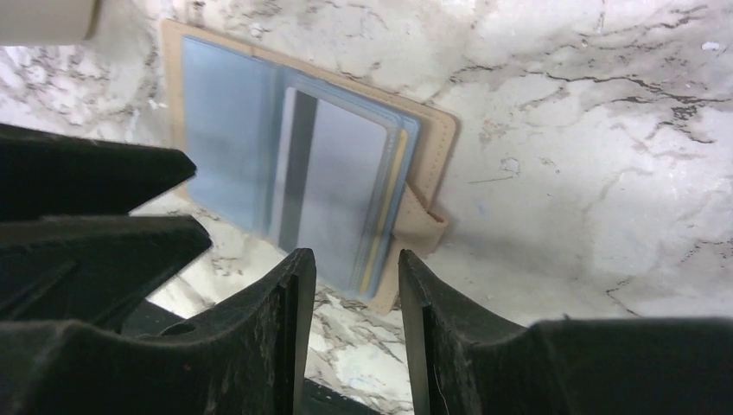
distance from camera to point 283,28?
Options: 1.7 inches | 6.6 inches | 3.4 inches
6.6 inches
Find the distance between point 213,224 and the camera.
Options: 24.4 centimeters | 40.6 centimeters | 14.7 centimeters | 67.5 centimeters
24.4 centimeters
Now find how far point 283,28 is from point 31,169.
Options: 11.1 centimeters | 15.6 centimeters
11.1 centimeters
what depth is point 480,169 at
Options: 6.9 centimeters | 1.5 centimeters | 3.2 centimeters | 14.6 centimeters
14.6 centimeters
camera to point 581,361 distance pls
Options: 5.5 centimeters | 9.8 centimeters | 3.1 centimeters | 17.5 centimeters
3.1 centimeters
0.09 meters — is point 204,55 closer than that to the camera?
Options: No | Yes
No
